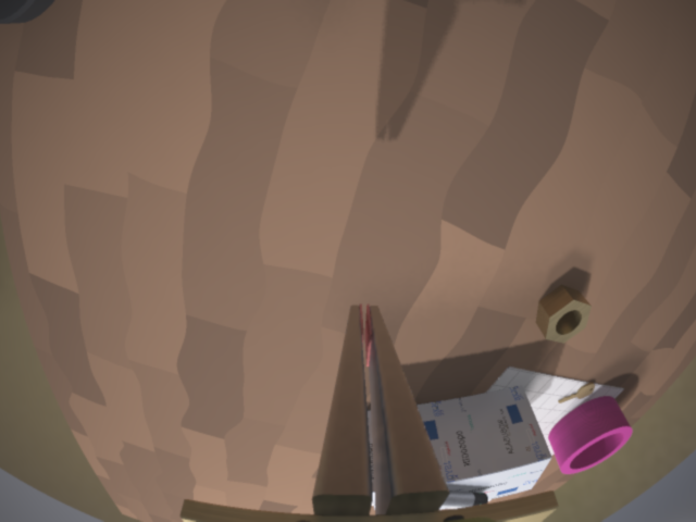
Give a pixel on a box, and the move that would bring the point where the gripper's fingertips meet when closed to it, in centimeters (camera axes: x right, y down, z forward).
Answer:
[484,442], offset (10.7, 12.4, 10.6)

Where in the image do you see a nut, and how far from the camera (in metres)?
(558, 307), 0.230 metres

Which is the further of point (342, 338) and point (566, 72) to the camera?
point (342, 338)

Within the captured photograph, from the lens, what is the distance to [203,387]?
0.29m

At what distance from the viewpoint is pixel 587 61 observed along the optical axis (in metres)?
0.16

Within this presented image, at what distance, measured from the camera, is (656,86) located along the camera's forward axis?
161 mm

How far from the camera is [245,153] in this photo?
19.1cm

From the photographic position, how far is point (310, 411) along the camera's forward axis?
0.31 metres

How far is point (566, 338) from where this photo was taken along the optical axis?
0.798ft

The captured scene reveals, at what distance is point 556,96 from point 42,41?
32.5cm

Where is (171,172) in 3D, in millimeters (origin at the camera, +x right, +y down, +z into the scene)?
(-106, -54, 194)

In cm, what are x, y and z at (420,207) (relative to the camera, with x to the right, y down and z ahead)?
(4.3, -3.2, 20.9)

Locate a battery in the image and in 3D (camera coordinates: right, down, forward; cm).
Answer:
(465, 499), at (9.6, 19.1, 23.3)

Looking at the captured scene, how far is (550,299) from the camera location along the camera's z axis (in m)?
0.24

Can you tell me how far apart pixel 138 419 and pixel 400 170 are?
0.37m

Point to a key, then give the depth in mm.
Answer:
(580,393), 310 mm

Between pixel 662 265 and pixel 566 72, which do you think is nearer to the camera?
pixel 566 72

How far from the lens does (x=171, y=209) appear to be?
0.21 meters

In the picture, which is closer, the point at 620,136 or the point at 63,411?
the point at 620,136

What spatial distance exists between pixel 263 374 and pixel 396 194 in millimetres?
182

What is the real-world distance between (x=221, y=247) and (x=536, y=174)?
0.674ft
